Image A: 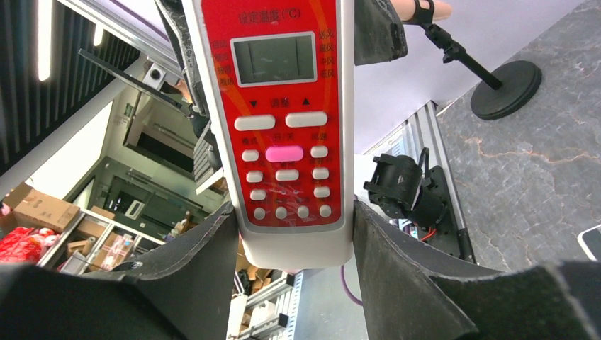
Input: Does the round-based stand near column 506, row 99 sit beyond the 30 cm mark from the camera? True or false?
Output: true
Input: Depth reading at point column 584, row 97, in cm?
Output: 41
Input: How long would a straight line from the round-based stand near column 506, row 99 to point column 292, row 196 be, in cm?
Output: 53
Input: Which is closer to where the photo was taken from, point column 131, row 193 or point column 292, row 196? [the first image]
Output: point column 292, row 196
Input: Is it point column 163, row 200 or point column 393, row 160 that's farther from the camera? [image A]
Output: point column 163, row 200
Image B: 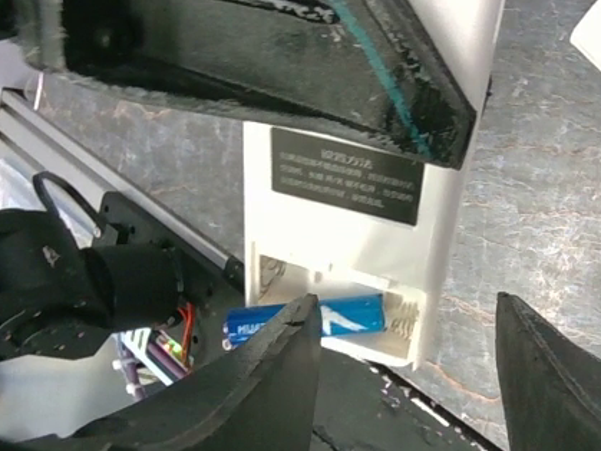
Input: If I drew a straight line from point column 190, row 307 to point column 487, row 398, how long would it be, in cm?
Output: 23
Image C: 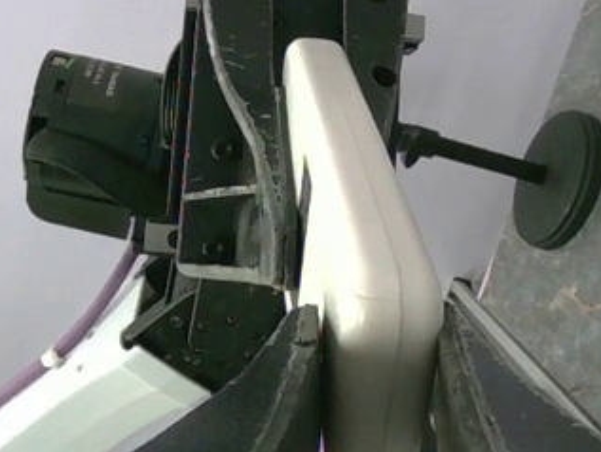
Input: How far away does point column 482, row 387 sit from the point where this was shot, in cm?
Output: 10
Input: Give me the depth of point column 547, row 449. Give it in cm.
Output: 8
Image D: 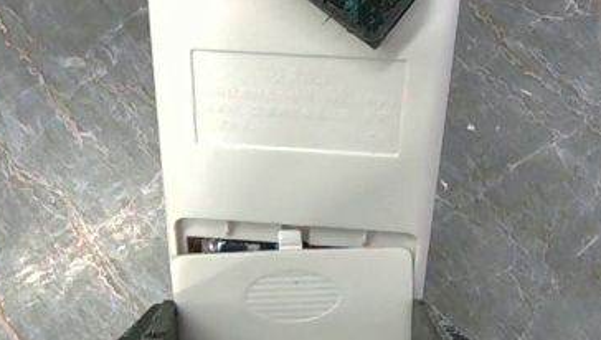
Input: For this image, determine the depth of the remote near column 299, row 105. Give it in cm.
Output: 13
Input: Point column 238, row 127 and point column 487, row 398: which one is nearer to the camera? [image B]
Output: point column 487, row 398
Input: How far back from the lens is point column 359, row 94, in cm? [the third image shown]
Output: 19
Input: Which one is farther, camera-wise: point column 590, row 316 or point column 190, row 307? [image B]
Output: point column 190, row 307
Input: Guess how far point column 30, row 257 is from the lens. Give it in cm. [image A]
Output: 268
